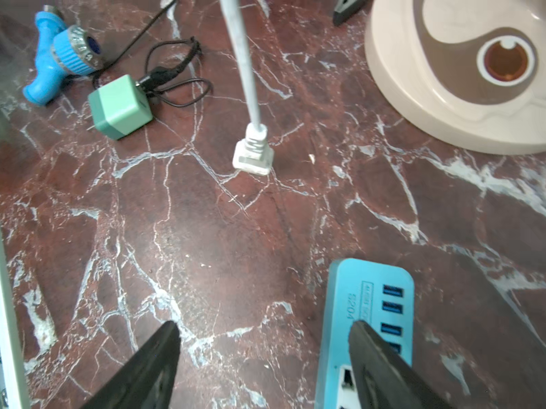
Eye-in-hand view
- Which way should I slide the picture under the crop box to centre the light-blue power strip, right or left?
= left
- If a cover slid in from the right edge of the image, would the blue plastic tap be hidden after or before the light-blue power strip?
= after
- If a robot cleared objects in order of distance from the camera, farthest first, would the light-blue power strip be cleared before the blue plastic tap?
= no
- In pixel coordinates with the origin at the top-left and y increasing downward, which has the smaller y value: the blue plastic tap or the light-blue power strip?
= the blue plastic tap
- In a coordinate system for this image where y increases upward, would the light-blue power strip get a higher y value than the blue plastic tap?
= no
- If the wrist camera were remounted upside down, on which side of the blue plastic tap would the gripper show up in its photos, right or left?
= left
